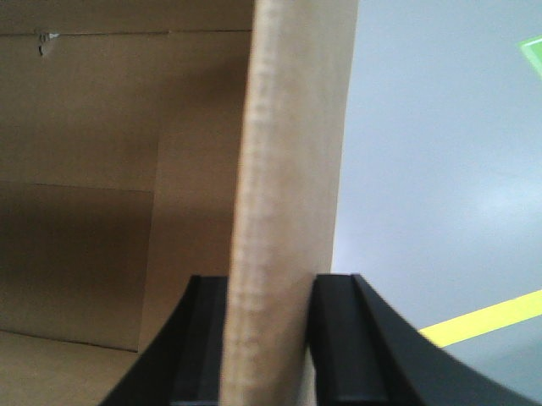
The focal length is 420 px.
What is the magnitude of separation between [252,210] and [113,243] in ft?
1.019

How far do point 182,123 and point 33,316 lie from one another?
7.86 inches

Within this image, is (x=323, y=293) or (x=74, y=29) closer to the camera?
(x=323, y=293)

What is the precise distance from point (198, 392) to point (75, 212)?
0.327m

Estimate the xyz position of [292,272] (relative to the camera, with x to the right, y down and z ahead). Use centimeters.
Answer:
(0.5, 1.7, 8.3)

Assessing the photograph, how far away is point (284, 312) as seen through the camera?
7.8 cm

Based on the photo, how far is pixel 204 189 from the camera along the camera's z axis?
0.336m

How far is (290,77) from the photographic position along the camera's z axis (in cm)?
7.6

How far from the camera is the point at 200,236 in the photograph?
1.097 feet

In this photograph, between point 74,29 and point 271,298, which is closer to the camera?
point 271,298

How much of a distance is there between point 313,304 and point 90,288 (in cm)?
29.9

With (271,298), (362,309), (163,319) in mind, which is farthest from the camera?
(163,319)

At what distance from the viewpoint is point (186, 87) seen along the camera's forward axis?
339mm

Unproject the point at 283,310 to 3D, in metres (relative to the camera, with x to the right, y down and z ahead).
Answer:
(0.003, 0.023, 0.078)

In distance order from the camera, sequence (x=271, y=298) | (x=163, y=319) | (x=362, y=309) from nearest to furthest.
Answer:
(x=271, y=298)
(x=362, y=309)
(x=163, y=319)

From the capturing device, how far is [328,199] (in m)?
0.144

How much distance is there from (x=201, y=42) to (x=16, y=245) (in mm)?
237

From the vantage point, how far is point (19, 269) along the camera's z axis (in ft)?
1.176

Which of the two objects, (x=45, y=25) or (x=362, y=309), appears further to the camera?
(x=45, y=25)

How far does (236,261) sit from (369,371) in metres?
0.033

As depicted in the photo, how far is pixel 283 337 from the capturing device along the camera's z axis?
79 mm

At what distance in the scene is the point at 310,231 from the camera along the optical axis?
10.4 centimetres

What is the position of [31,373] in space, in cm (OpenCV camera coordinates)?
(-15.8, 12.3, 28.1)
